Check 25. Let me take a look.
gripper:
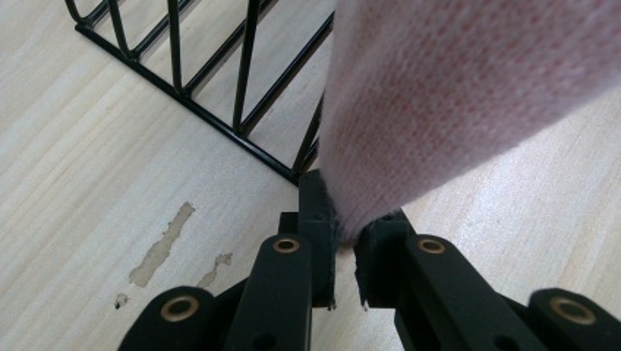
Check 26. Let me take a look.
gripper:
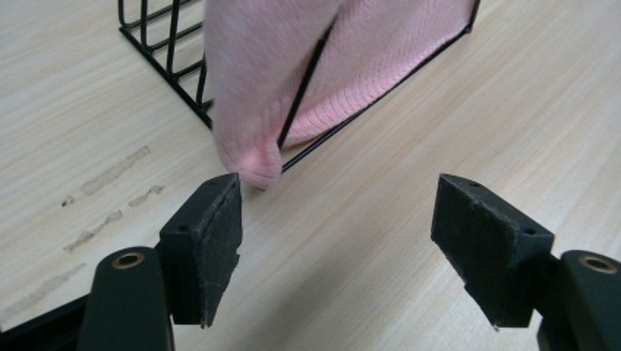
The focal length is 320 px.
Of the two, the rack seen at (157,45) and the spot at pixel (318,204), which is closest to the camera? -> spot at pixel (318,204)
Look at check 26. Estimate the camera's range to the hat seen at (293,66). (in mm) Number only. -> 107
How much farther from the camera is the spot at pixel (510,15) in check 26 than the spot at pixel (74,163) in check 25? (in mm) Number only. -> 99
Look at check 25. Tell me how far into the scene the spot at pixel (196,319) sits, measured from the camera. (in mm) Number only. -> 54
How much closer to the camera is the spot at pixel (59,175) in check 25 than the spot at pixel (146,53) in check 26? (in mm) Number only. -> 69
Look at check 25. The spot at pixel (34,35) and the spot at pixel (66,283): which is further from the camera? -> spot at pixel (34,35)
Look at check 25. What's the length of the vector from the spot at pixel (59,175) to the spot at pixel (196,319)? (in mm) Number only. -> 130
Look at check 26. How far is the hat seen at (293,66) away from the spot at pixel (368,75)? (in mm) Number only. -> 100
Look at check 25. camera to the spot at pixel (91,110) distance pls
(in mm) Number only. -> 148
